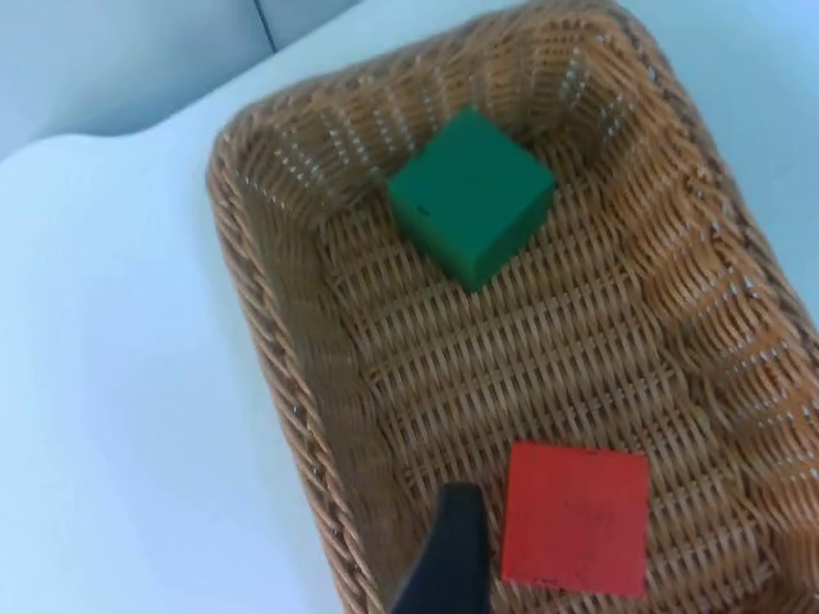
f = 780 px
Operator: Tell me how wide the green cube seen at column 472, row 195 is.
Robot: 6.6 centimeters
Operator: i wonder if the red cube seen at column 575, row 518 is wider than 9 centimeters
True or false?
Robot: False
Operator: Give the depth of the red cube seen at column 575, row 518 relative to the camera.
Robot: 28.0 centimeters
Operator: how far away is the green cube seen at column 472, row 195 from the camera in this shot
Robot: 31.7 centimeters
